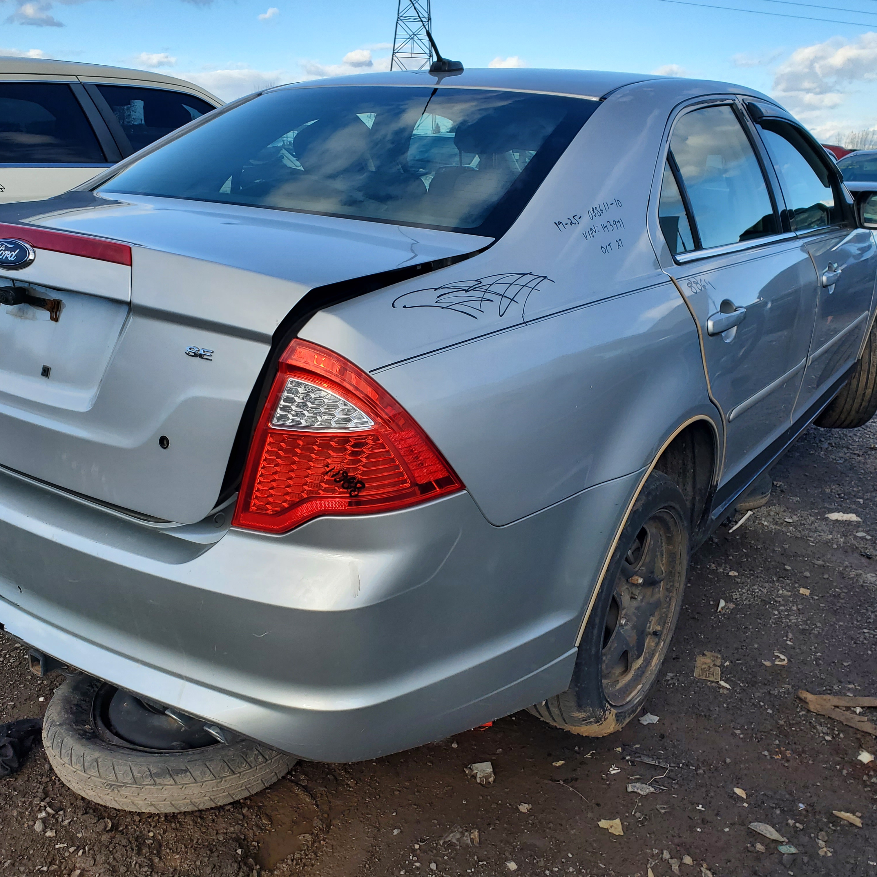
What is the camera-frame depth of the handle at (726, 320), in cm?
190.2
